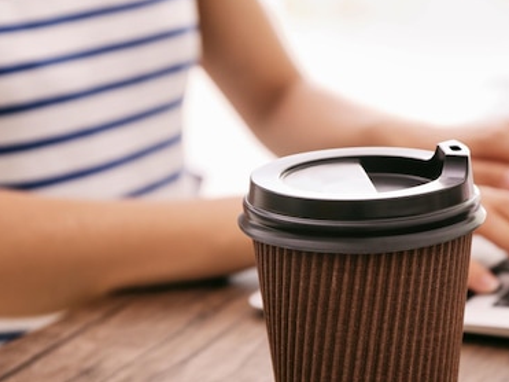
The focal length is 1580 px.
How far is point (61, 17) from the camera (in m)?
1.12
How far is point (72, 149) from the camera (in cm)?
113.3
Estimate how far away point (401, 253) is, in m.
0.65
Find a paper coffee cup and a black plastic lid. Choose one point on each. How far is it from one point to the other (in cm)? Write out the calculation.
Paper coffee cup: at (364, 307), depth ≈ 65.6 cm
Black plastic lid: at (362, 198), depth ≈ 63.7 cm
Difference in the image plane ≈ 4.5 cm
Depth difference = 65.6 − 63.7 = 1.9 cm
Distance = √(difference in the image plane² + depth difference²) = √(4.5² + 1.9²) = 4.9 cm
